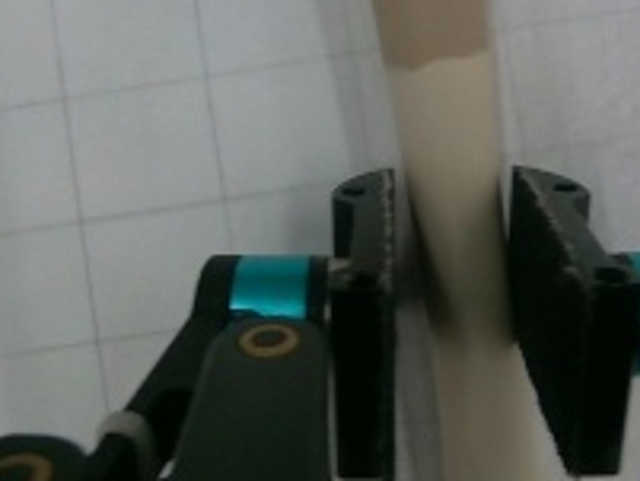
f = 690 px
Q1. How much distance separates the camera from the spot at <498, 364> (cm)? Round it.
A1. 9 cm

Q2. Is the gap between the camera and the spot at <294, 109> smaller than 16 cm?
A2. yes

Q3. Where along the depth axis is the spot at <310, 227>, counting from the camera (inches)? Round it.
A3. 4 in

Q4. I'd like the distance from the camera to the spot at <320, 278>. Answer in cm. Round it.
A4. 8 cm

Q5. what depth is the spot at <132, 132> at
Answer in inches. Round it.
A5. 4 in

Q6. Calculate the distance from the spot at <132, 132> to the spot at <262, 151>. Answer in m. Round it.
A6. 0.02 m

